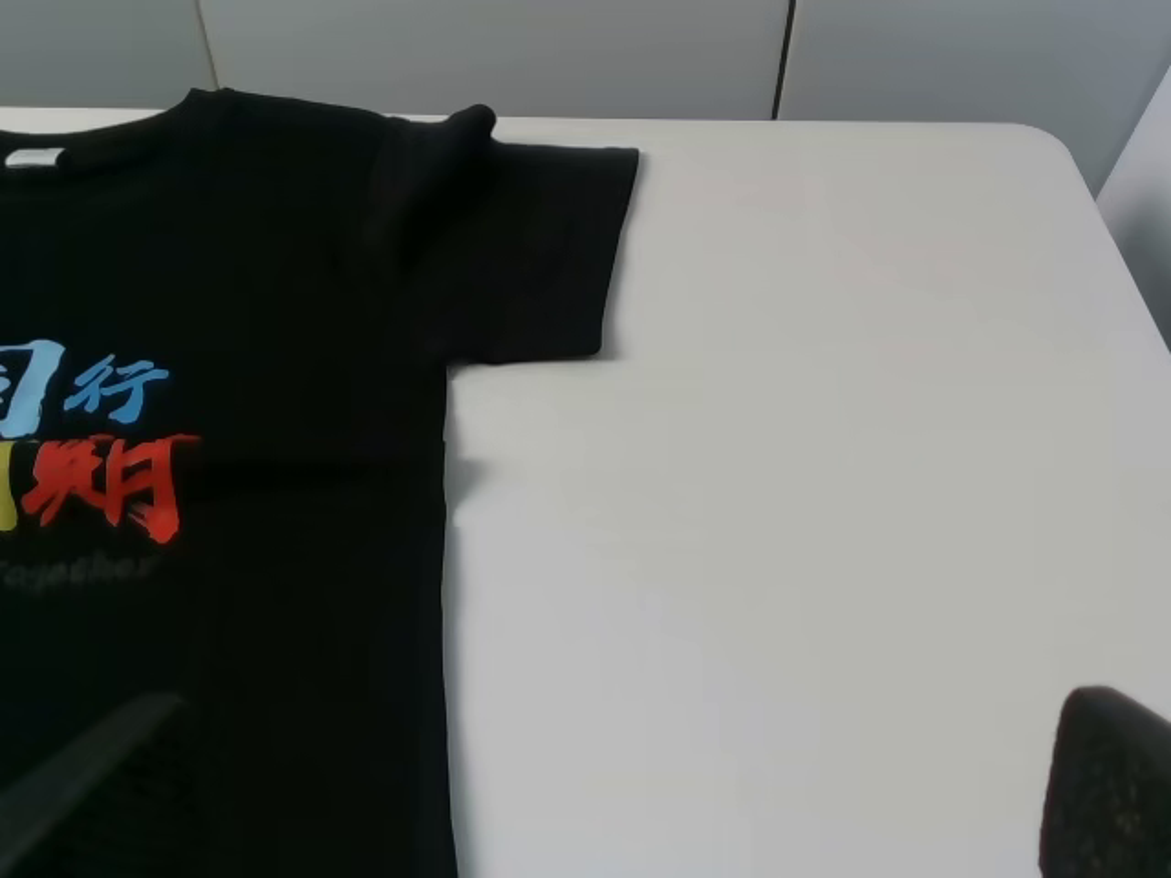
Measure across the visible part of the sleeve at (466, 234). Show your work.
Real size ≈ 13.0 cm
Opposite edges: (372, 215), (614, 265)
Size in pixels = √((614 − 372)² + (265 − 215)²) = 247 px
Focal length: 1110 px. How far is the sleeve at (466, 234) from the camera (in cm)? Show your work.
Depth = focal length × real size ÷ size in pixels = 1110 × 13.0 ÷ 247 = 58.4 cm
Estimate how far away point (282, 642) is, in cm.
42.0
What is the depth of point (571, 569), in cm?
44.9
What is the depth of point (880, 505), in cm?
47.9
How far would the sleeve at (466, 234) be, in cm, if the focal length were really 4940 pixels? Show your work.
Depth = focal length × real size ÷ size in pixels = 4940 × 13.0 ÷ 247 = 260.0 cm
